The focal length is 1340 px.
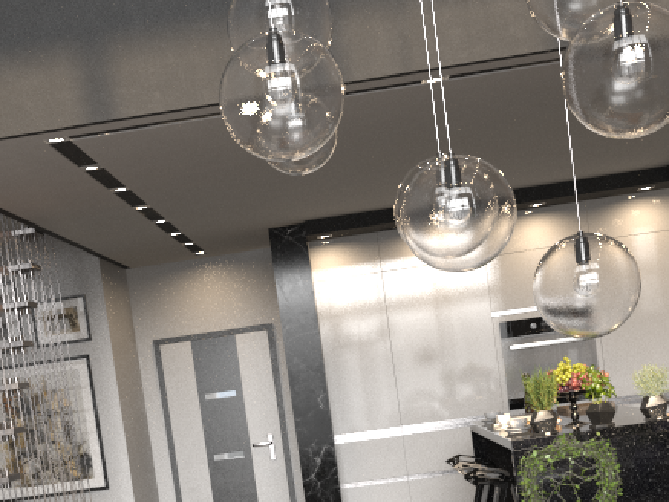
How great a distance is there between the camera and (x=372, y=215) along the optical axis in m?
9.40

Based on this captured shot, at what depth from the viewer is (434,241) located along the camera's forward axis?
2778 mm

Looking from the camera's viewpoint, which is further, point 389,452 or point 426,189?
point 389,452

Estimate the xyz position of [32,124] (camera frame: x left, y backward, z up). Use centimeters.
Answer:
(113, -513, 47)

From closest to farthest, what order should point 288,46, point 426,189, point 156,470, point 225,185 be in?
point 288,46
point 426,189
point 225,185
point 156,470

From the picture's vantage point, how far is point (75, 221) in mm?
7684

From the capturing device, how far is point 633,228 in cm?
983

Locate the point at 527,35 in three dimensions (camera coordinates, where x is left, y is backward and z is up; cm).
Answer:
(-69, -514, 75)

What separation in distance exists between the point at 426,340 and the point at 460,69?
473cm

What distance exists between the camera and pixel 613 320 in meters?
3.06

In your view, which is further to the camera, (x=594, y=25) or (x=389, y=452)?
(x=389, y=452)

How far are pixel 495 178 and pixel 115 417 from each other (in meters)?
7.21

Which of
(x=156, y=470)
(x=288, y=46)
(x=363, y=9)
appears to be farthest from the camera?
(x=156, y=470)

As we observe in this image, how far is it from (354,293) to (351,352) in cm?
43

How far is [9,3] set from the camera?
5168mm

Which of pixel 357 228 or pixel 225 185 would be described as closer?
pixel 225 185

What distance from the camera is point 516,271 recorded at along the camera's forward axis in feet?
32.2

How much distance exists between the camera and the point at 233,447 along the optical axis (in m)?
10.8

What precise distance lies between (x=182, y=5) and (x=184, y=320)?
19.4 feet

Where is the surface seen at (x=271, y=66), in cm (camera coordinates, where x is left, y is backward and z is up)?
(12, -251, 32)

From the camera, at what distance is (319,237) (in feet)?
31.7

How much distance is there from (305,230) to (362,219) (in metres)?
0.39

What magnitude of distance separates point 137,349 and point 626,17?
28.4 ft
